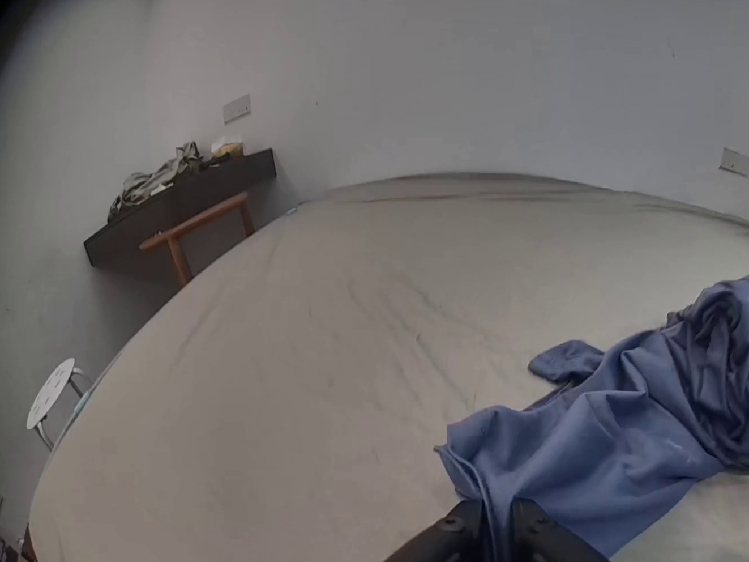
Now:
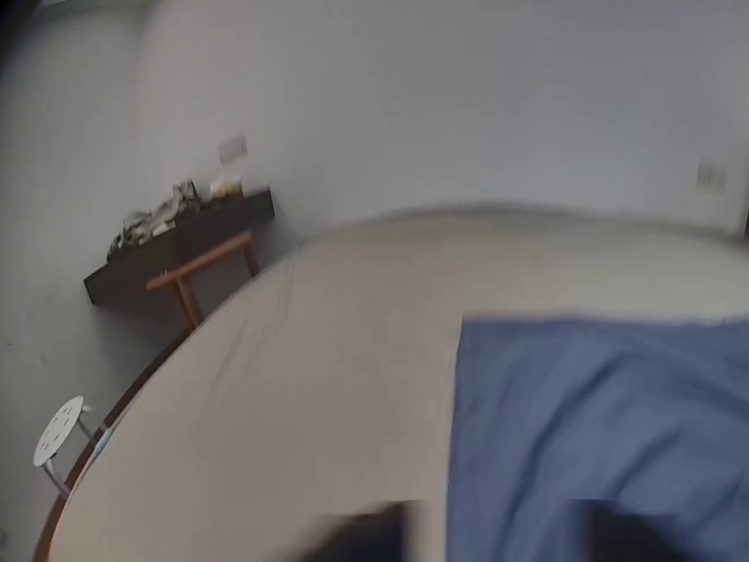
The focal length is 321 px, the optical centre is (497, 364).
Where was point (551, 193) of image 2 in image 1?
[564, 166]
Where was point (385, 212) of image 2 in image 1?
[388, 177]
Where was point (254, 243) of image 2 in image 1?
[252, 203]
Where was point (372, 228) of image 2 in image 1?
[372, 191]
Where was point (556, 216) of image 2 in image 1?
[567, 190]
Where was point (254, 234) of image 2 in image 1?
[251, 194]
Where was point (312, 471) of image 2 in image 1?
[252, 447]
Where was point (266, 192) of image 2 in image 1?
[268, 151]
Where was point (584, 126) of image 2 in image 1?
[603, 98]
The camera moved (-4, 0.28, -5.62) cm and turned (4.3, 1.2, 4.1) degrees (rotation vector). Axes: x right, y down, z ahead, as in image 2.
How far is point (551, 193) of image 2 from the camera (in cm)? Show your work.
Same point in image 1: (564, 166)
Lens distortion: too large to triangulate
Estimated depth ~ 118.5 cm
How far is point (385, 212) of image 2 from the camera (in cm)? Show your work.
Same point in image 1: (388, 177)
Lens distortion: too large to triangulate
Estimated depth ~ 120.0 cm
